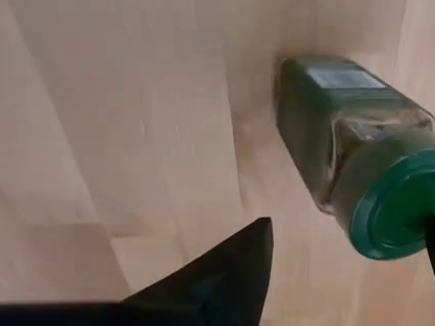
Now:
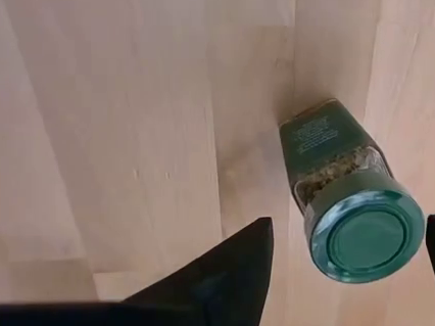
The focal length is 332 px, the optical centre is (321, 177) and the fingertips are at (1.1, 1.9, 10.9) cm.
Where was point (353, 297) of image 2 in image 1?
[381, 269]
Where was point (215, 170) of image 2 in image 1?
[230, 123]
